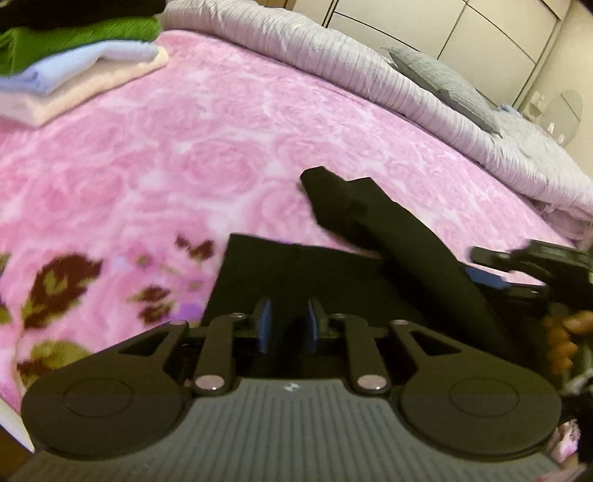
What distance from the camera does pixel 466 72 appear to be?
1592 millimetres

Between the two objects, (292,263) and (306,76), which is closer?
(292,263)

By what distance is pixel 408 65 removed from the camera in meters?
0.784

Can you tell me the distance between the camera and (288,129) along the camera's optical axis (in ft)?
1.284

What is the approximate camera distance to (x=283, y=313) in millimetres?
171

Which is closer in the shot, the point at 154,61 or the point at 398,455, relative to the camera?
the point at 398,455

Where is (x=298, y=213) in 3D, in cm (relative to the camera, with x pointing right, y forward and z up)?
(0.5, 26.0, 2.3)

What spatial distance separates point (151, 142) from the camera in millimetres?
253

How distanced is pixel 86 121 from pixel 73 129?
0.073 feet

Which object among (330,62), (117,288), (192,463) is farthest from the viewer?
(330,62)

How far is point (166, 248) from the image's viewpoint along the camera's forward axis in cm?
17.8

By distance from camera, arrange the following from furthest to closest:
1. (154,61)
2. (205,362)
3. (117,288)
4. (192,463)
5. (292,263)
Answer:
(154,61)
(292,263)
(117,288)
(205,362)
(192,463)

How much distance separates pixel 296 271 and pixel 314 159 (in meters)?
0.206

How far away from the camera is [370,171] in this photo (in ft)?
1.305

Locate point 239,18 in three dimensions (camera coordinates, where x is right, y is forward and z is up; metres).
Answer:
(-0.151, 0.598, 0.626)

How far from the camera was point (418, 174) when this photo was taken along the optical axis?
1.543 ft

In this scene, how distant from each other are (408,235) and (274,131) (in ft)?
0.768

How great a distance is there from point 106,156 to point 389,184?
1.213 ft

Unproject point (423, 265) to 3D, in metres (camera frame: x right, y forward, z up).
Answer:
(0.116, 0.226, -0.025)

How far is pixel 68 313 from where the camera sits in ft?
0.385

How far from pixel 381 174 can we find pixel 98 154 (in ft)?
1.249

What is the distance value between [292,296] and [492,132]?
101.0 cm

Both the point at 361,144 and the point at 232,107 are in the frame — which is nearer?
the point at 232,107
